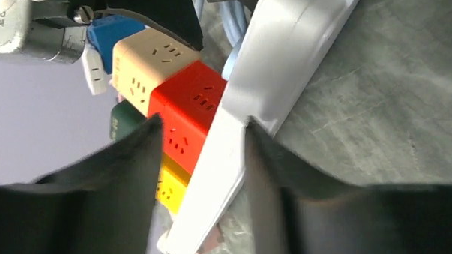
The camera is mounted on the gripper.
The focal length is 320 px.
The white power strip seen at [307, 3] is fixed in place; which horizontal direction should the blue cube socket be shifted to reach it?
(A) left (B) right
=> B
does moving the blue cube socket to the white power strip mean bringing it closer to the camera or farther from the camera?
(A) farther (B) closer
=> B
